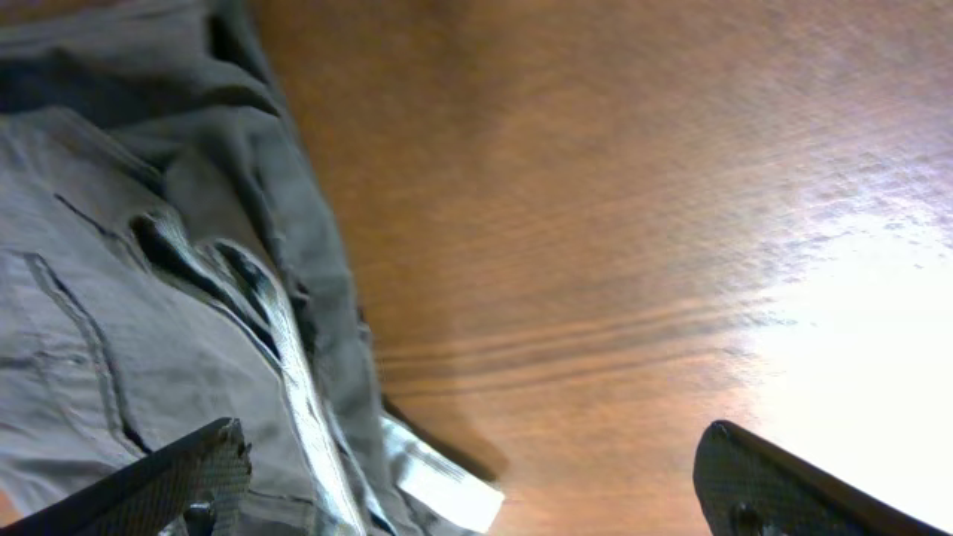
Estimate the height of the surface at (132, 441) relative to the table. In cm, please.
Approximately 4 cm.

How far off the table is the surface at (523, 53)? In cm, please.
Approximately 0 cm.

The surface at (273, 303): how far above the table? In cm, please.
Approximately 4 cm.

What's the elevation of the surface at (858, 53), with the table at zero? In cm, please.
Approximately 0 cm.

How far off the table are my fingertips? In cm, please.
Approximately 10 cm.

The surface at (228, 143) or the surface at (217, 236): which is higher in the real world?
The surface at (217, 236).

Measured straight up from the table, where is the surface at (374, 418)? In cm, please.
Approximately 2 cm.

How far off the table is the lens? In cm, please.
Approximately 17 cm.

